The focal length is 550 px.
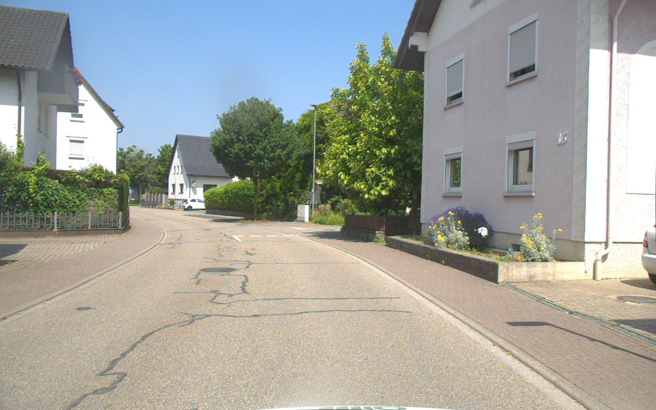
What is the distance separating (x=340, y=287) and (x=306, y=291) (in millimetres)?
754

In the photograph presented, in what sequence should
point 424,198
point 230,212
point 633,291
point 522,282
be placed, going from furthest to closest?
point 230,212
point 424,198
point 522,282
point 633,291

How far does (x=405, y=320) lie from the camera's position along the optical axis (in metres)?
7.43

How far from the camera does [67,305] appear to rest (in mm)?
8454

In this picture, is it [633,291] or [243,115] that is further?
[243,115]

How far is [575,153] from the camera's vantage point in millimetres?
11422

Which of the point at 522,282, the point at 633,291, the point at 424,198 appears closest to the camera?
the point at 633,291

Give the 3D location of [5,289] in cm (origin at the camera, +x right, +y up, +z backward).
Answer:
(-546, -140, -920)

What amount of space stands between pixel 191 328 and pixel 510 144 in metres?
9.75

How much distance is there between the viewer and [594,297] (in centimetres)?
898

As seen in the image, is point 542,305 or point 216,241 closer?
point 542,305

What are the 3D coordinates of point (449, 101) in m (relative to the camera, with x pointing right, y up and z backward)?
(3.68, 3.02, -17.52)

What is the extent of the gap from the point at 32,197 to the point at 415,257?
50.0 feet

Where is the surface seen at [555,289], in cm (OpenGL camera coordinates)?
(393, -148, -979)

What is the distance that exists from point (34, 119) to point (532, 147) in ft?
75.2

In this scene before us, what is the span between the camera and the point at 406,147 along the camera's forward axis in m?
20.5

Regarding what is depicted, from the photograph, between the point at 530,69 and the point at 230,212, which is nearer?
the point at 530,69

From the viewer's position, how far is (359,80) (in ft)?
74.2

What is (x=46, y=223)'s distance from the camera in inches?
858

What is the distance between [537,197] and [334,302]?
6294 millimetres

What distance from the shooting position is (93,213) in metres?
23.5

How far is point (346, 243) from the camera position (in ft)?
67.4

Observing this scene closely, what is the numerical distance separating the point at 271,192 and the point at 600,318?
127 feet
